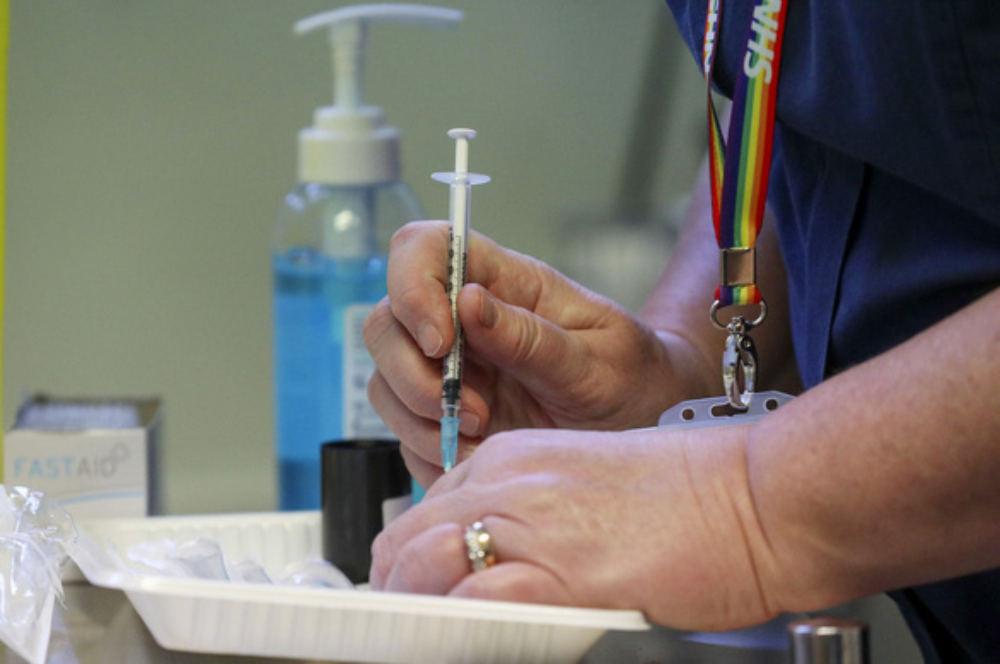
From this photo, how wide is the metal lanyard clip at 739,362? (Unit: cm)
1.3 cm
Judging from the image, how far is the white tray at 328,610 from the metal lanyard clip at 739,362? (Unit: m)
0.210 m
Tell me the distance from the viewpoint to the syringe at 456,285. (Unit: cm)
72.2 cm
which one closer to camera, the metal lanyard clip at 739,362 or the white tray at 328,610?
The white tray
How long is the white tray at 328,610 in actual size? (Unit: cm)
18.1 cm
